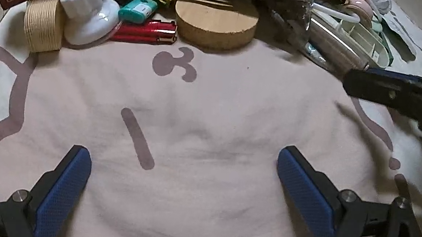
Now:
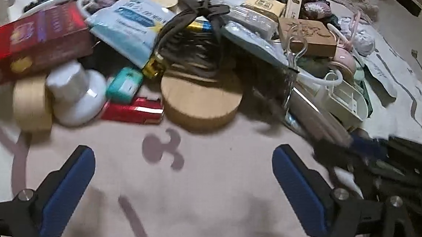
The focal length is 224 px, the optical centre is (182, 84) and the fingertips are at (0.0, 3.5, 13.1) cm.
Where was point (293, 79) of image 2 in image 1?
[310, 4]
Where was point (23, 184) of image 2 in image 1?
[22, 103]
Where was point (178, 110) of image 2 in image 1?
[192, 25]
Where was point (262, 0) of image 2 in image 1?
out of view
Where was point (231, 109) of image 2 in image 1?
[247, 27]
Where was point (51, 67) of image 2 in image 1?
out of view
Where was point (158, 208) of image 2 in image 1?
[165, 121]
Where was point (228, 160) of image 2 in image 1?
[244, 76]
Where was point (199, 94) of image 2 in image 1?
[213, 14]
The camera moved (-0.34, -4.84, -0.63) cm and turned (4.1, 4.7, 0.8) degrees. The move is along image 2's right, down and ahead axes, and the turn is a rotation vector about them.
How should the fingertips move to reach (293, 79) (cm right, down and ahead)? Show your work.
In image 1: (310, 4)
Lens distortion: too large to triangulate
Estimated depth ≈ 16.8 cm
Right of the camera ≈ 9.1 cm
Down from the camera ≈ -0.5 cm
Offset = (right, down, depth) − fingertips = (9.1, -0.5, 16.8) − (0.0, 3.5, 13.1) = (9.1, -4.0, 3.7) cm
Between the fingers? no
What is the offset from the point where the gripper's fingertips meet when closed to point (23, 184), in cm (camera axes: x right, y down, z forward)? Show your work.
In image 1: (22, 103)
Lens distortion: too large to triangulate
Estimated depth ≈ 11.1 cm
Right of the camera ≈ -10.6 cm
Down from the camera ≈ 6.6 cm
Offset = (right, down, depth) − fingertips = (-10.6, 6.6, 11.1) − (0.0, 3.5, 13.1) = (-10.6, 3.1, -2.0) cm
Between the fingers? no
